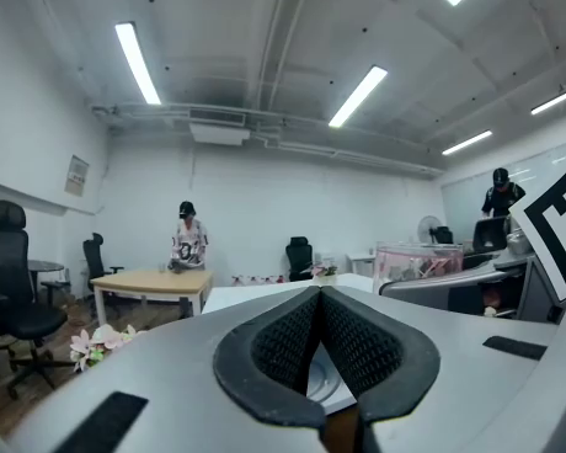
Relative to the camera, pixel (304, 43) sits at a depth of 5.9 feet.
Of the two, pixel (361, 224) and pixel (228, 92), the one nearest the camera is pixel (228, 92).
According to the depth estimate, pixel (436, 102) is 8.5 feet from the camera.
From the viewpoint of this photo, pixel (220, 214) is 11.3 feet away.
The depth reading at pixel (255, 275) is 11.6 feet.
